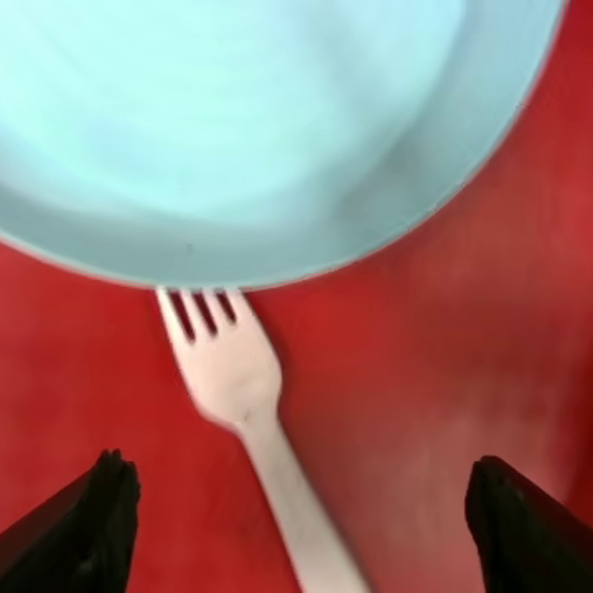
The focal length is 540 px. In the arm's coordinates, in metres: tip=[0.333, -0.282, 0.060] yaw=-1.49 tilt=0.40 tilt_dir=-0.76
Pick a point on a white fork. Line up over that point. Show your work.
White fork: pixel (226, 359)
Spot straight below the gripper: (237, 370)
Gap right in the picture ≈ -0.004 m
Gap up in the picture ≈ 0.003 m
Picture right, in the arm's axes = (cos(yaw), sin(yaw)) = (cos(-1.49), sin(-1.49)) = (0.081, -0.997)
Picture up, in the arm's axes = (-sin(yaw), cos(yaw)) = (0.997, 0.081)
Move = gap right · picture right + gap up · picture up = -0.004 · (0.081, -0.997) + 0.003 · (0.997, 0.081) = (0.003, 0.004) m
Target = tip + move = (0.333, -0.282) + (0.003, 0.004) = (0.336, -0.278) m
Distance to move = √(0.003² + 0.004²) = 0.005 m
Lined up before moving (within 0.02 m)? 0.005 < 0.02, so yes
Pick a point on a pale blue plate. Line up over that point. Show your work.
Pale blue plate: pixel (185, 142)
Spot straight below the gripper: (237, 370)
Gap right in the picture ≈ -0.013 m
Gap up in the picture ≈ 0.064 m
Picture right, in the arm's axes = (cos(yaw), sin(yaw)) = (cos(-1.49), sin(-1.49)) = (0.081, -0.997)
Picture up, in the arm's axes = (-sin(yaw), cos(yaw)) = (0.997, 0.081)
Move = gap right · picture right + gap up · picture up = -0.013 · (0.081, -0.997) + 0.064 · (0.997, 0.081) = (0.063, 0.018) m
Target = tip + move = (0.333, -0.282) + (0.063, 0.018) = (0.396, -0.264) m
Distance to move = √(0.063² + 0.018²) = 0.066 m
Lined up before moving (within 0.02 m)? 0.066 ≥ 0.02, so no
